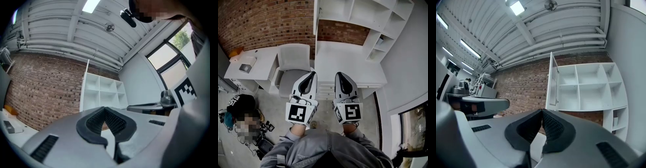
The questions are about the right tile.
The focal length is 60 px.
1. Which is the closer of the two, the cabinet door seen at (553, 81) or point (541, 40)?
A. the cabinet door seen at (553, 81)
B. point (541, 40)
A
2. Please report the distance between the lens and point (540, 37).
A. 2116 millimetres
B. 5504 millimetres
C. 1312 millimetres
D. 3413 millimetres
C
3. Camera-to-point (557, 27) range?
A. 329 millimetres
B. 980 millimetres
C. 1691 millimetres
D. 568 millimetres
B
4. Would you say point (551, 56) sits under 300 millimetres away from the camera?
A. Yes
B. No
B
